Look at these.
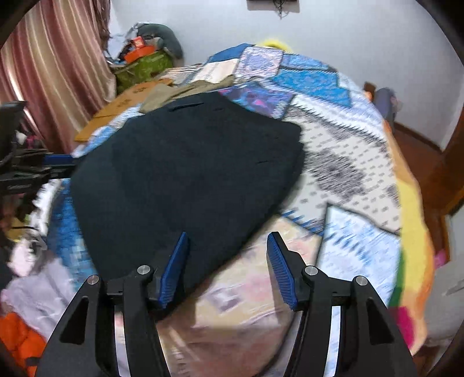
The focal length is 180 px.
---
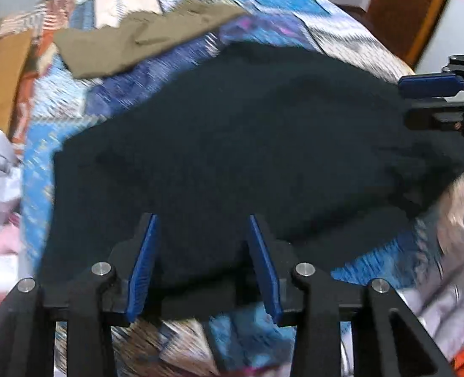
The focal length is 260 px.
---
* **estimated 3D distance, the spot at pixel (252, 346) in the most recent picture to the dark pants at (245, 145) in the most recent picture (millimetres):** 146
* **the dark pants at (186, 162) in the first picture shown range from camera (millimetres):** 160
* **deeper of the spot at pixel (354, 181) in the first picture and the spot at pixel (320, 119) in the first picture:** spot at pixel (320, 119) in the first picture
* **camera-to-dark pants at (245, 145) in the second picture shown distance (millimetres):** 193
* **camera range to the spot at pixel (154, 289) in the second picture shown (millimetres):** 154
